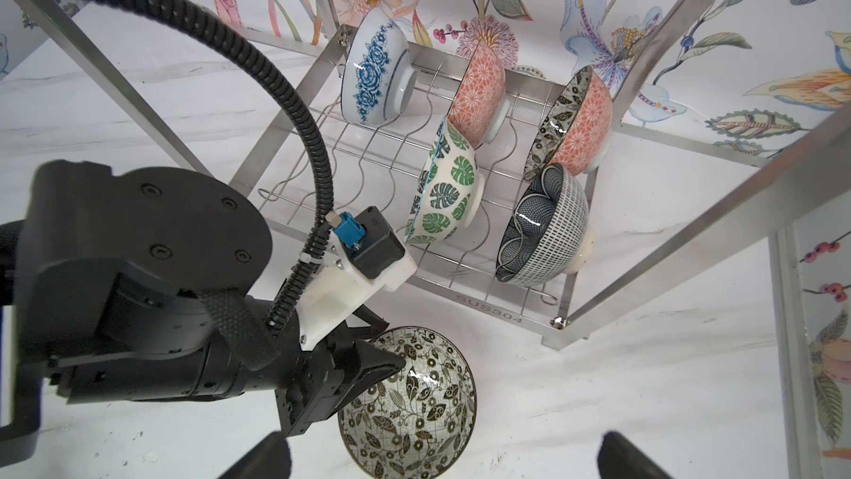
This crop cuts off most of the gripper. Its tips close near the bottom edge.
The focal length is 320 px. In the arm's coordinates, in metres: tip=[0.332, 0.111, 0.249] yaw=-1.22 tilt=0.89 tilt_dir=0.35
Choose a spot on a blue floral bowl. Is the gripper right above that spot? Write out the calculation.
Blue floral bowl: at (379, 77)
Spot straight below the gripper: (436, 429)
Error right in the picture ≈ -0.061 m
Error up in the picture ≈ 0.315 m
Picture right, in the arm's axes = (cos(yaw), sin(yaw)) = (cos(-1.22), sin(-1.22)) = (0.344, -0.939)
Picture up, in the arm's axes = (-sin(yaw), cos(yaw)) = (0.939, 0.344)
Move = error right × picture right + error up × picture up = -0.061 × (0.344, -0.939) + 0.315 × (0.939, 0.344) = (0.275, 0.166) m
Target = tip + move = (0.332, 0.111) + (0.275, 0.166) = (0.607, 0.277) m
Length of the move = √(0.275² + 0.166²) = 0.321 m
Lined up (within 0.02 m)? 0.321 ≥ 0.02, so no
